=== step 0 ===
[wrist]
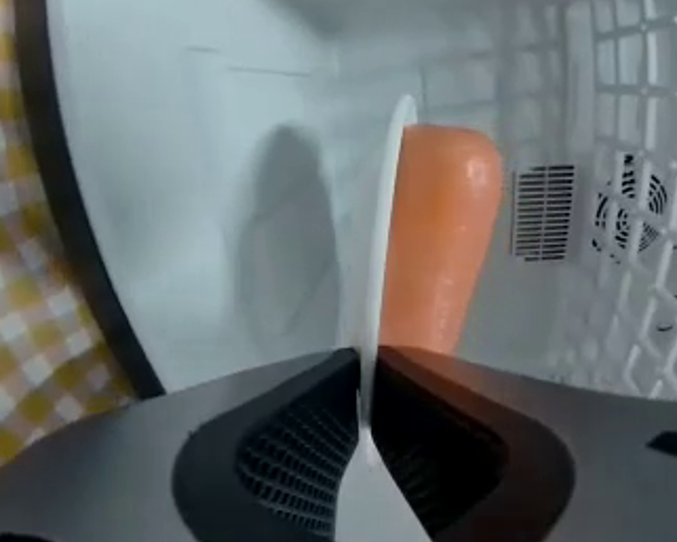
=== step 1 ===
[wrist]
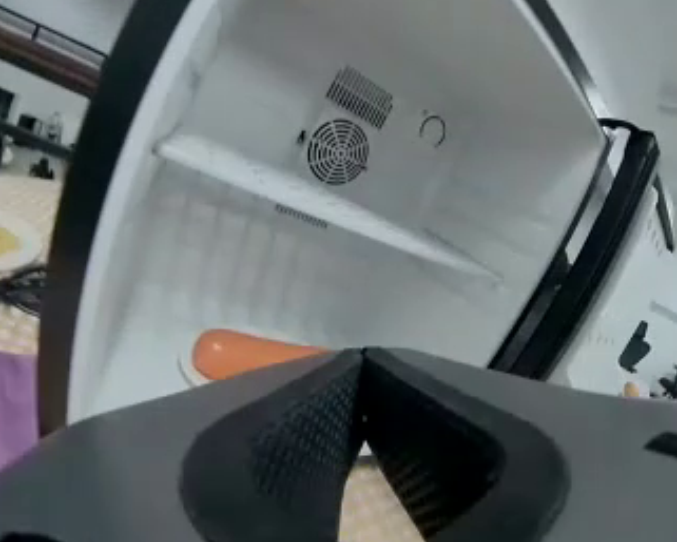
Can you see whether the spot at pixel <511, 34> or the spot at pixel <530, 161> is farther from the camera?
the spot at pixel <530, 161>
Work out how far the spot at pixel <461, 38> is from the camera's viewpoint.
20.7 cm
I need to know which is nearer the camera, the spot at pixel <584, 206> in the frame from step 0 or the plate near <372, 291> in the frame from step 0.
the plate near <372, 291> in the frame from step 0
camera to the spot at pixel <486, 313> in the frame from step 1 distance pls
36.0 cm
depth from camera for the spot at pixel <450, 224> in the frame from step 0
10.9 cm
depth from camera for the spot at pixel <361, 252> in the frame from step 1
43.3 cm
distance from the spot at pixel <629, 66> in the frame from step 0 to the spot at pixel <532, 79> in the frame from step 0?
7.4 cm
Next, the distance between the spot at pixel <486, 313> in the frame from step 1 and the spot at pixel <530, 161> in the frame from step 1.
19.0 cm
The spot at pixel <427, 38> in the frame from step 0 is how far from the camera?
16.7 cm
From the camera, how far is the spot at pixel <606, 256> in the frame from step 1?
26.2 cm
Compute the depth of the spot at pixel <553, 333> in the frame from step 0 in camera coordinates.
27.6 cm
